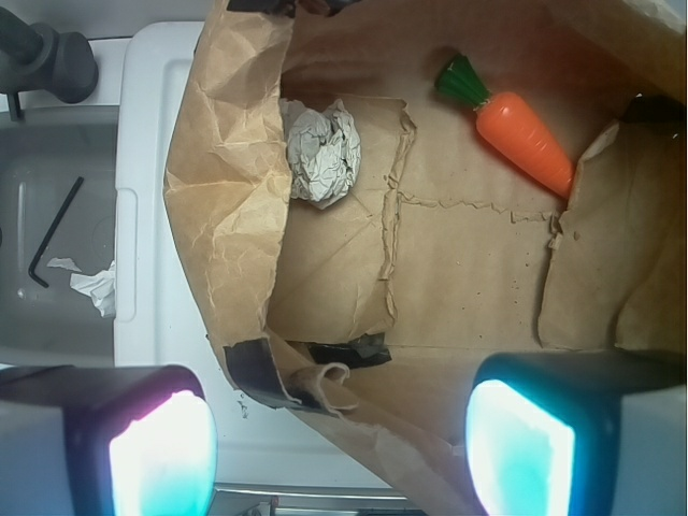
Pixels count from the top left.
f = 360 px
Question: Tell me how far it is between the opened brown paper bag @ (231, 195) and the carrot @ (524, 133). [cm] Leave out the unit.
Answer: 16.6

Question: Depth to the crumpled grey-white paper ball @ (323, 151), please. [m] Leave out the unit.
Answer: 0.179

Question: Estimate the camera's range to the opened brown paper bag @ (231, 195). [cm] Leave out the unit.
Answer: 11.7

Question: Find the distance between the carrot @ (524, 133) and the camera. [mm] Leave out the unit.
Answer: 190

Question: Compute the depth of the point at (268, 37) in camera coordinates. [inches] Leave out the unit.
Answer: 4.1

